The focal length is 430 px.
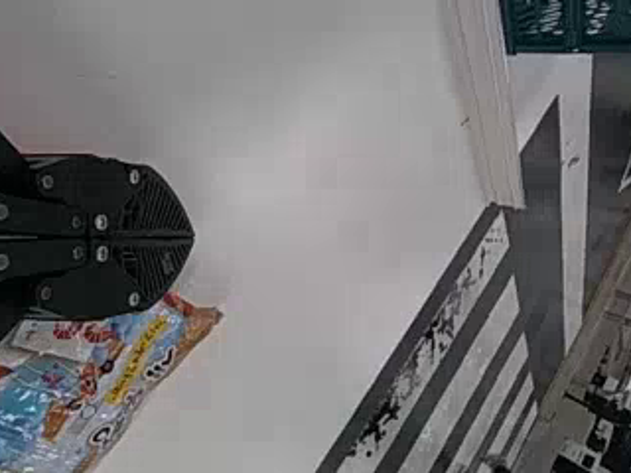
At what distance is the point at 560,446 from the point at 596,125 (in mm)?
5480

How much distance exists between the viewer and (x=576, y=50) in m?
0.397

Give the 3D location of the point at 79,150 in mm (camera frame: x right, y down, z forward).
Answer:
(-109, -40, 198)

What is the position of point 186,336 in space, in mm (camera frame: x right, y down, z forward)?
(-75, 58, 250)

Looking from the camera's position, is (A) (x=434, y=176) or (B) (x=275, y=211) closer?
(B) (x=275, y=211)

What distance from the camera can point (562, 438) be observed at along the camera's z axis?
6.525 metres

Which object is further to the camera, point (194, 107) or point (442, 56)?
point (442, 56)

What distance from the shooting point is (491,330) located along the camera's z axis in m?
3.110

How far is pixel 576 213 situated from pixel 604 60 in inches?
52.76

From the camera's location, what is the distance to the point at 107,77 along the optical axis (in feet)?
0.648

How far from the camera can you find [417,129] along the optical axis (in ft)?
1.254

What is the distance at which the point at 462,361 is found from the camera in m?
2.843

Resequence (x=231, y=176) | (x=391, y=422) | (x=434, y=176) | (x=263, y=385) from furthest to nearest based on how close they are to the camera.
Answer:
(x=391, y=422), (x=434, y=176), (x=263, y=385), (x=231, y=176)

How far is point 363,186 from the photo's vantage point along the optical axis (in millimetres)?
352

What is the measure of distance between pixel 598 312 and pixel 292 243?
6.795m

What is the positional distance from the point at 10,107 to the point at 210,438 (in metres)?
0.245

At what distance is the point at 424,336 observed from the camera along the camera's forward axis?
2308 millimetres

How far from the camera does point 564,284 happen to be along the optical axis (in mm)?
4362

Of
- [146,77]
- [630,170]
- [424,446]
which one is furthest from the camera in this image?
[630,170]

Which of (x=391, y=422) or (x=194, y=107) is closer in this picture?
(x=194, y=107)

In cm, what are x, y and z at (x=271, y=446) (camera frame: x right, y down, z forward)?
(-3.7, 17.8, 36.2)

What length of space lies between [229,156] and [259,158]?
0.022 m

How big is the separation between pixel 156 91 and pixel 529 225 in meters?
3.219
